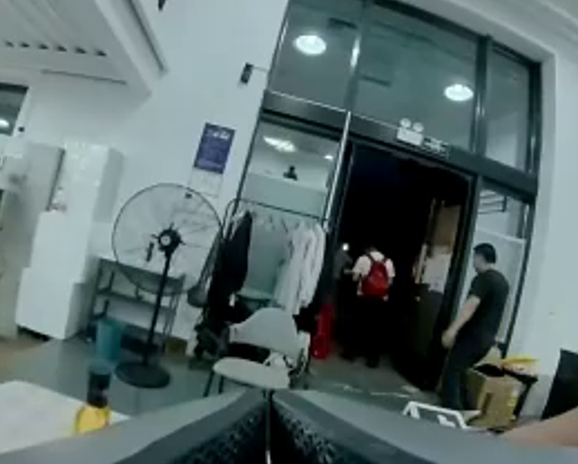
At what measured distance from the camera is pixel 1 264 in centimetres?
246.0

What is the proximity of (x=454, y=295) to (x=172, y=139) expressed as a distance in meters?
3.57

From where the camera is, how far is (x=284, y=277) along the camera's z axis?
314.6 centimetres

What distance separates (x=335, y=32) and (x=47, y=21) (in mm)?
3192

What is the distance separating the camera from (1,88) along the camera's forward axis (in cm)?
331.1

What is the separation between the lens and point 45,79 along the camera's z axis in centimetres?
295.5

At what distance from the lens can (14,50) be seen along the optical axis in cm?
285.4

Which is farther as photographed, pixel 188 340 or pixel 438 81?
pixel 438 81

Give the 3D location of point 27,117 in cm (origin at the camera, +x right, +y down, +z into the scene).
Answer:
(-276.1, -123.3, 290.8)

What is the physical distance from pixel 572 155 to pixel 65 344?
247.67 inches

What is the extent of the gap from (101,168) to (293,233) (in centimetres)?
183.3

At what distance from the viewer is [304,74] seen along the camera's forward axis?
3.74 metres

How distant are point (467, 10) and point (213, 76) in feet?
11.26

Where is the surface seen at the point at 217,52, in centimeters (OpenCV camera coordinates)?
(-72.8, -188.6, 323.2)

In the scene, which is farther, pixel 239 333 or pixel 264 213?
pixel 264 213

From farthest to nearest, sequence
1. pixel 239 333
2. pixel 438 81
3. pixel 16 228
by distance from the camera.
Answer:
pixel 438 81, pixel 16 228, pixel 239 333

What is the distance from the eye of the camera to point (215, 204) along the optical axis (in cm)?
315.0

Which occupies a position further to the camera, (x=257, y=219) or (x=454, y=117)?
(x=454, y=117)

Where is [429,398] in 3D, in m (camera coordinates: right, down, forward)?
(1.632, 1.907, 3.549)

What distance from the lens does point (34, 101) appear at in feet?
9.60

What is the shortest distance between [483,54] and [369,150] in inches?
93.55

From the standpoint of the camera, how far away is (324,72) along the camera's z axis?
378.2cm

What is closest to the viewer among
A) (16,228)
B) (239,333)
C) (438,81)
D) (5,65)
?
(239,333)
